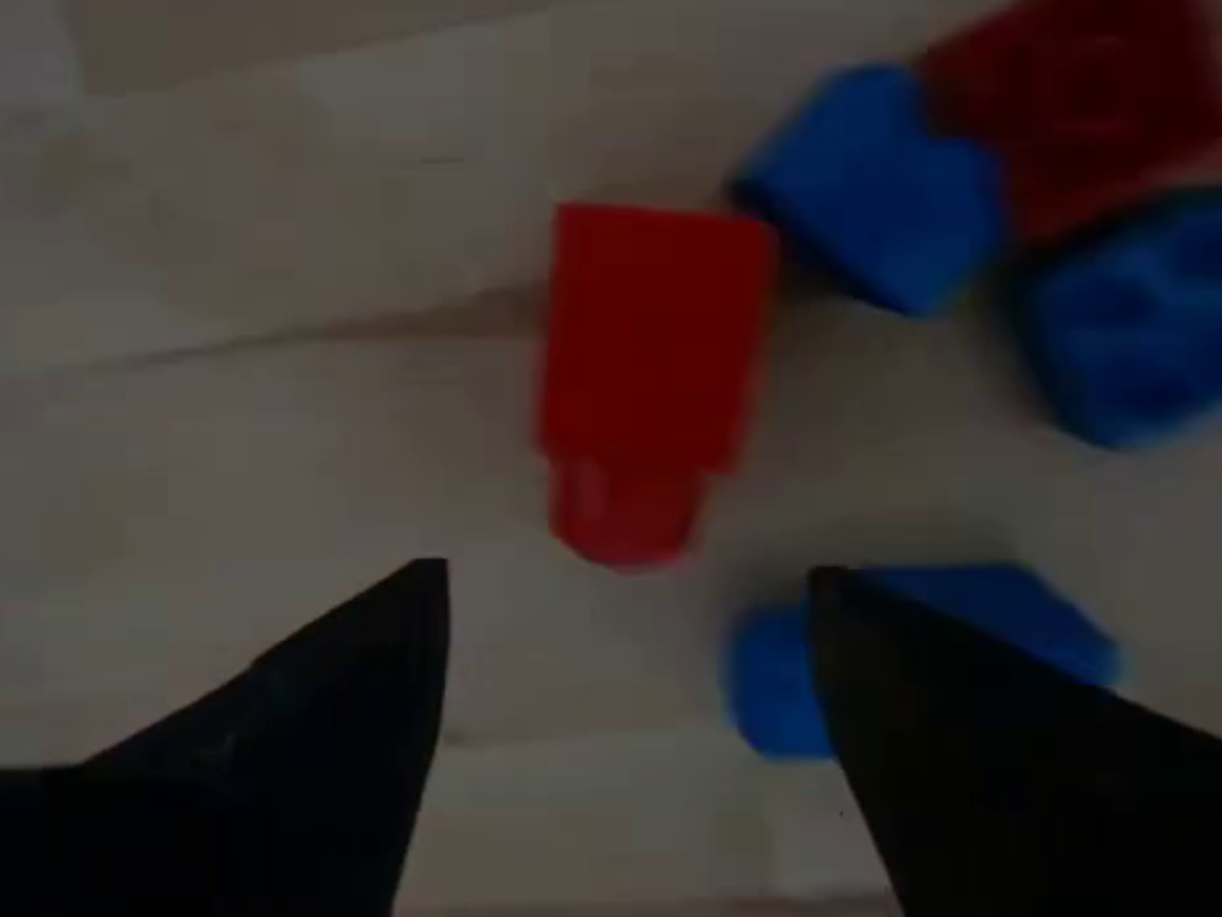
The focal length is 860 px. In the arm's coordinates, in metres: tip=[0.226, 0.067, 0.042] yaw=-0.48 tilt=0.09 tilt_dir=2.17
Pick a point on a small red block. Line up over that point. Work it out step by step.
Small red block: pixel (646, 364)
Going straight down, the gripper lands at: (635, 511)
Error right in the image: about 0.000 m
Error up in the image: about 0.024 m
Image right, in the arm's axes = (cos(yaw), sin(yaw)) = (cos(-0.48), sin(-0.48)) = (0.887, -0.462)
Image up, in the arm's axes = (-sin(yaw), cos(yaw)) = (0.462, 0.887)
Move = error right * image right + error up * image up = 0.000 * (0.887, -0.462) + 0.024 * (0.462, 0.887) = (0.011, 0.021) m
New position = tip + move = (0.226, 0.067) + (0.011, 0.021) = (0.237, 0.088) m
Length of the move = sqrt(0.011^2 + 0.021^2) = 0.024 m
Lined up to begin with (within 0.02 m)? 0.024 >= 0.02, so no
